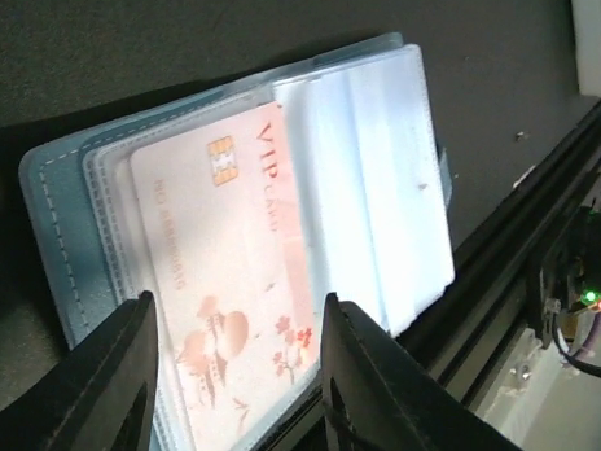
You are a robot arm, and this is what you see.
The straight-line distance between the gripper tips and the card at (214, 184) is 1.5in.
